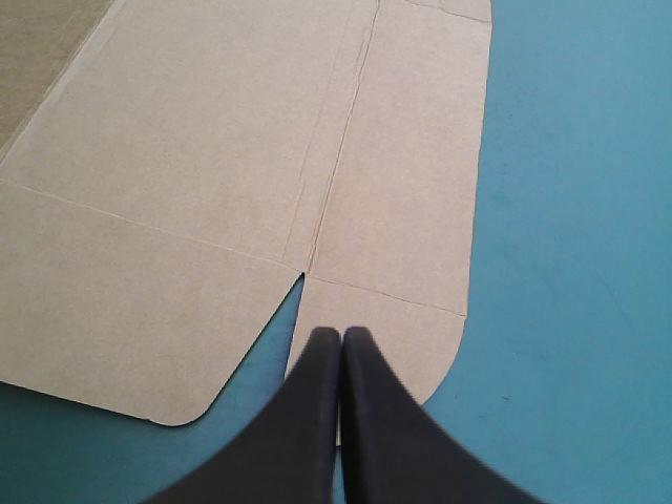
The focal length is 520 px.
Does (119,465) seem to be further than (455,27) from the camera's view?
No

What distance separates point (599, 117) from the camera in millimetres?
415

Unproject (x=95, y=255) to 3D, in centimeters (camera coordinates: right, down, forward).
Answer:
(-13.4, 1.6, 29.3)

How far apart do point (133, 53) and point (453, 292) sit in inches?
10.84

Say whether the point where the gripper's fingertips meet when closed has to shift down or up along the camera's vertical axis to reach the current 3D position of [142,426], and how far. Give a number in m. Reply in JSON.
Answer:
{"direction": "down", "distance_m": 0.065}

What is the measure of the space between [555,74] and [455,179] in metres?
0.154

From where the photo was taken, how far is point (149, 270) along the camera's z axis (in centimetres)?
29.4

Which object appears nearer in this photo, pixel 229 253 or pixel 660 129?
pixel 229 253

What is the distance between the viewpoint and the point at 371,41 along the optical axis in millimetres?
417

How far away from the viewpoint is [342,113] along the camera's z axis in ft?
1.229

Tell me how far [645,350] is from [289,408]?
0.309m

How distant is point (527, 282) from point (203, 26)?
0.297 meters

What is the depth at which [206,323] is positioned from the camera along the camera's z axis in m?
0.284

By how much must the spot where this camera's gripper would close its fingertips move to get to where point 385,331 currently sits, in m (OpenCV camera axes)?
(0.028, 0.027, 0.175)

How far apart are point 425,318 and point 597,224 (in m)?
0.150

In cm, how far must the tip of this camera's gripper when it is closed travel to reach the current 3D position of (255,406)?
16.3

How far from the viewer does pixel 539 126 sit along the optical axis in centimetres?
39.9

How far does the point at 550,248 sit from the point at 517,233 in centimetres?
2.3

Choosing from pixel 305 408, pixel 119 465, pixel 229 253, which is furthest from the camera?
pixel 229 253

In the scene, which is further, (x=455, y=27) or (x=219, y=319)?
(x=455, y=27)

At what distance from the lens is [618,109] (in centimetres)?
42.2

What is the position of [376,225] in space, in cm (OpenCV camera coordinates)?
(2.7, -0.2, 33.2)

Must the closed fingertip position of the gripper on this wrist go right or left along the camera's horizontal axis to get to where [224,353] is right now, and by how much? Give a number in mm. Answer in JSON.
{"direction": "left", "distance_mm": 60}

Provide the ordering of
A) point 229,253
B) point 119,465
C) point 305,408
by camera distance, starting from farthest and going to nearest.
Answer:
point 229,253 → point 119,465 → point 305,408

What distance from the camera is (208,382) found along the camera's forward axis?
269mm

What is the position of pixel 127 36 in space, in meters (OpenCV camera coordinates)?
(-0.150, -0.139, 0.378)

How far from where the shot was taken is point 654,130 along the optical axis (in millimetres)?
416
